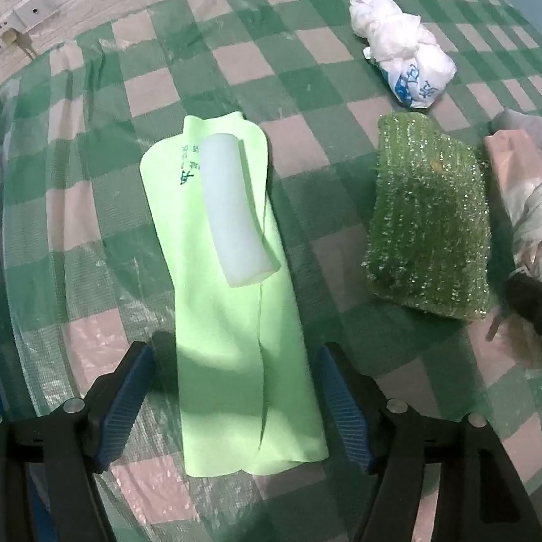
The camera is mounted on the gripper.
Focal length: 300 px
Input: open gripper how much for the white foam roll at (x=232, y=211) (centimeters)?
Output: approximately 2.1 centimeters
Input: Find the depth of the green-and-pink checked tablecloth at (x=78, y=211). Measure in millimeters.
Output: approximately 135 millimeters
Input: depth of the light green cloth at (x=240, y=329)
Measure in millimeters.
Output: approximately 120 millimeters
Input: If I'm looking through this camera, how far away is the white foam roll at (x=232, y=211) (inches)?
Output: approximately 5.0 inches
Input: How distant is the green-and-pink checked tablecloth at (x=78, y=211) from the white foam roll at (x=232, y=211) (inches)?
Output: approximately 3.1 inches
